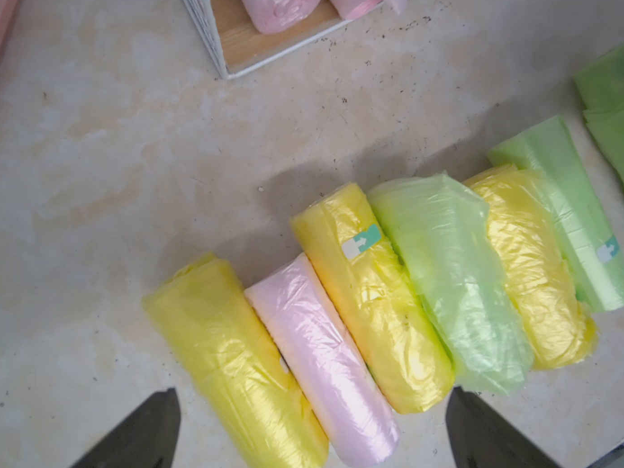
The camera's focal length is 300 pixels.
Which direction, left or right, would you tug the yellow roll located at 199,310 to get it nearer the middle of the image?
Right
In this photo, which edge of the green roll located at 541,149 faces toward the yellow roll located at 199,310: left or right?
Left
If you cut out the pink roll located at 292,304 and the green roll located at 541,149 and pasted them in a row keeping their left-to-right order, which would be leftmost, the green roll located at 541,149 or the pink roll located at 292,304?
The pink roll
